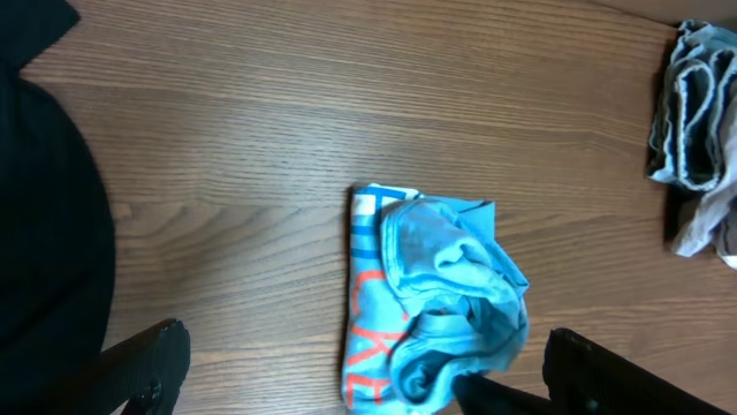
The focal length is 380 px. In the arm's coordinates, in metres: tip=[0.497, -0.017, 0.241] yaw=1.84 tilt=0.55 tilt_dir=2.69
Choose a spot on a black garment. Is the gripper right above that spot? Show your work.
Black garment: pixel (58, 231)
Going straight down, the gripper lands at: (261, 233)
Offset right in the picture ≈ -0.141 m
Offset up in the picture ≈ 0.007 m
Picture right, in the arm's axes = (cos(yaw), sin(yaw)) = (cos(1.84), sin(1.84)) = (-0.266, 0.964)
Picture up, in the arm's axes = (-sin(yaw), cos(yaw)) = (-0.964, -0.266)
Move = offset right * picture right + offset up * picture up = -0.141 * (-0.266, 0.964) + 0.007 * (-0.964, -0.266) = (0.031, -0.138) m
Goal = tip + move = (0.497, -0.017) + (0.031, -0.138) = (0.528, -0.155) m
Length of the move = sqrt(0.031^2 + (-0.138)^2) = 0.141 m
Lined up (within 0.02 m)? 0.141 >= 0.02, so no
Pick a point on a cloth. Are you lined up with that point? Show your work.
Cloth: pixel (439, 327)
Going straight down, the gripper lands at: (261, 233)
Offset right in the picture ≈ 0.150 m
Offset up in the picture ≈ -0.085 m
Picture right, in the arm's axes = (cos(yaw), sin(yaw)) = (cos(1.84), sin(1.84)) = (-0.266, 0.964)
Picture up, in the arm's axes = (-sin(yaw), cos(yaw)) = (-0.964, -0.266)
Move = offset right * picture right + offset up * picture up = 0.150 * (-0.266, 0.964) + (-0.085) * (-0.964, -0.266) = (0.042, 0.167) m
Goal = tip + move = (0.497, -0.017) + (0.042, 0.167) = (0.539, 0.150) m
Length of the move = sqrt(0.042^2 + 0.167^2) = 0.172 m
Lined up (within 0.02 m)? 0.172 >= 0.02, so no
